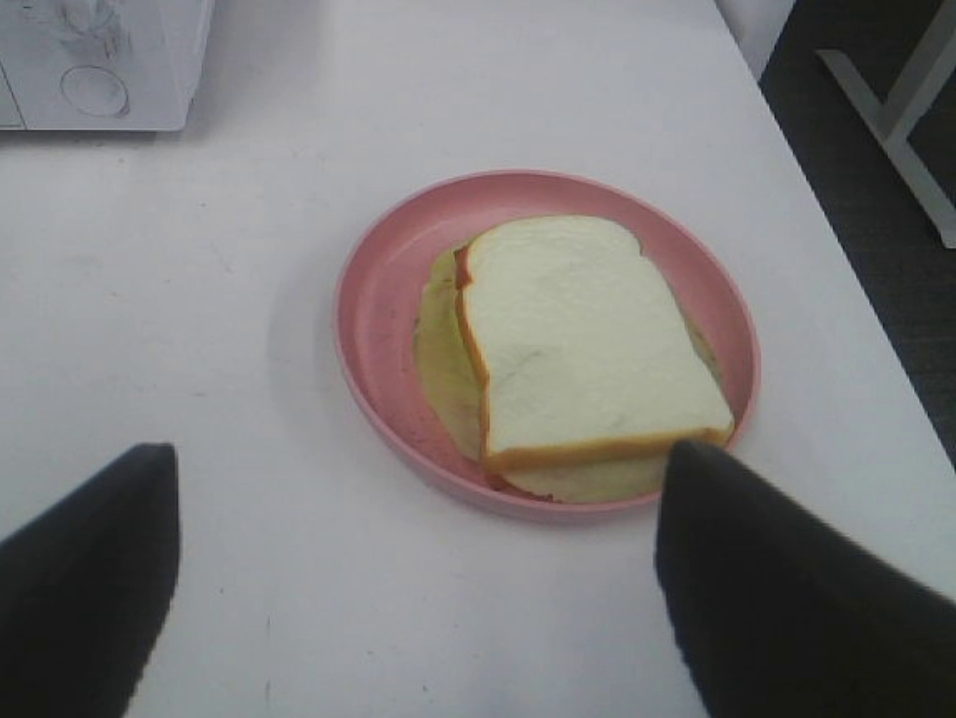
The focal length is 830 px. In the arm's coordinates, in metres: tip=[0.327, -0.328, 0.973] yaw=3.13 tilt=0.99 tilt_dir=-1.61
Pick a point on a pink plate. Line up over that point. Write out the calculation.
Pink plate: at (387, 269)
Going straight down, the gripper lands: below the picture
Offset right in the picture ≈ -0.002 m
Offset up in the picture ≈ 0.226 m
Picture right, in the arm's axes = (cos(yaw), sin(yaw)) = (cos(3.13), sin(3.13)) = (-1.000, 0.012)
Picture up, in the arm's axes = (-sin(yaw), cos(yaw)) = (-0.012, -1.000)
Move = offset right · picture right + offset up · picture up = -0.002 · (-1.000, 0.012) + 0.226 · (-0.012, -1.000) = (-0.001, -0.226) m
New position = tip + move = (0.327, -0.328) + (-0.001, -0.226) = (0.326, -0.554) m
Distance to move = √((-0.001)² + (-0.226)²) = 0.226 m
Lined up to begin with (within 0.02 m)? 0.226 ≥ 0.02, so no
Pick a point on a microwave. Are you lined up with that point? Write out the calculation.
Microwave: at (32, 22)
Going straight down, the gripper lands: below the picture
Offset right in the picture ≈ -0.193 m
Offset up in the picture ≈ 0.330 m
Picture right, in the arm's axes = (cos(yaw), sin(yaw)) = (cos(3.13), sin(3.13)) = (-1.000, 0.012)
Picture up, in the arm's axes = (-sin(yaw), cos(yaw)) = (-0.012, -1.000)
Move = offset right · picture right + offset up · picture up = -0.193 · (-1.000, 0.012) + 0.330 · (-0.012, -1.000) = (0.189, -0.332) m
New position = tip + move = (0.327, -0.328) + (0.189, -0.332) = (0.516, -0.660) m
Distance to move = √(0.189² + (-0.332)²) = 0.382 m
Lined up (within 0.02 m)? 0.382 ≥ 0.02, so no
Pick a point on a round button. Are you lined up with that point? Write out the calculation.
Round button: at (95, 92)
Going straight down, the gripper lands: below the picture
Offset right in the picture ≈ -0.171 m
Offset up in the picture ≈ 0.328 m
Picture right, in the arm's axes = (cos(yaw), sin(yaw)) = (cos(3.13), sin(3.13)) = (-1.000, 0.012)
Picture up, in the arm's axes = (-sin(yaw), cos(yaw)) = (-0.012, -1.000)
Move = offset right · picture right + offset up · picture up = -0.171 · (-1.000, 0.012) + 0.328 · (-0.012, -1.000) = (0.167, -0.330) m
New position = tip + move = (0.327, -0.328) + (0.167, -0.330) = (0.494, -0.658) m
Distance to move = √(0.167² + (-0.330)²) = 0.370 m
Lined up (within 0.02 m)? 0.370 ≥ 0.02, so no
